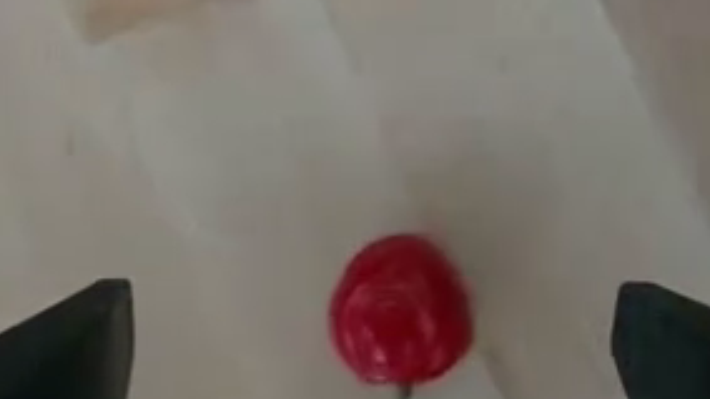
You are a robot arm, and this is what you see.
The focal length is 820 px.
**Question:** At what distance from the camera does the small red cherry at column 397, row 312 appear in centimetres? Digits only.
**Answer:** 13.2

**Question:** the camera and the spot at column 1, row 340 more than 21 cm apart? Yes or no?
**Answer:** no

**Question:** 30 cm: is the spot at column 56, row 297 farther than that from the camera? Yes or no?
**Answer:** no

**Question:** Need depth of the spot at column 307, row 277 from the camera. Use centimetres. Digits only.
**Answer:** 15.0

